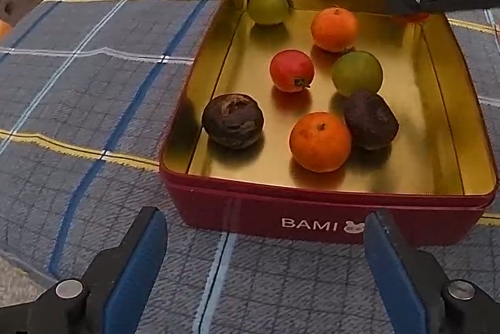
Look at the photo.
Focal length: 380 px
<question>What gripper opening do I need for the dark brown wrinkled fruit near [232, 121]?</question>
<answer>3.9 cm.</answer>
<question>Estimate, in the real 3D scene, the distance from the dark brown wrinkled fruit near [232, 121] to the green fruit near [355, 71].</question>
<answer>9.0 cm.</answer>
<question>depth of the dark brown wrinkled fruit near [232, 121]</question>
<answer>23.4 cm.</answer>
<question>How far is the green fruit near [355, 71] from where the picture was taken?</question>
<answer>25.2 cm.</answer>
